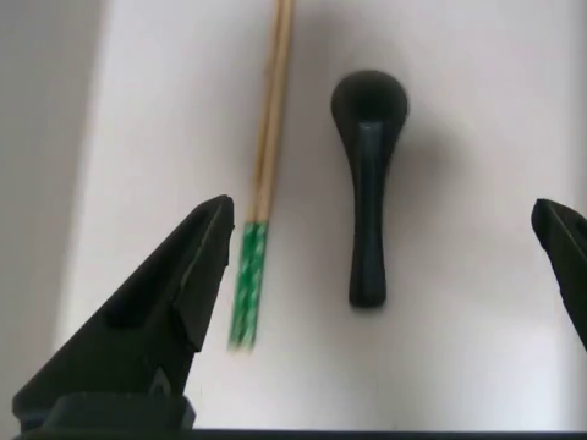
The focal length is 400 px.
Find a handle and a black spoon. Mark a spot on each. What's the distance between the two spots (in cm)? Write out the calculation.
Handle: at (367, 275), depth ≈ 23.1 cm
Black spoon: at (367, 98), depth ≈ 22.3 cm
Gap across the image ≈ 10.0 cm
Depth gap = 23.1 - 22.3 = 0.8 cm
Straight-line distance = sqrt(gap across the image^2 + depth gap^2) = sqrt(10.0^2 + 0.8^2) = 10.0 cm
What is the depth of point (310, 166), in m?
0.247
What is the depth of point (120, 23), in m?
0.251
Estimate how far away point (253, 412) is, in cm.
23.8
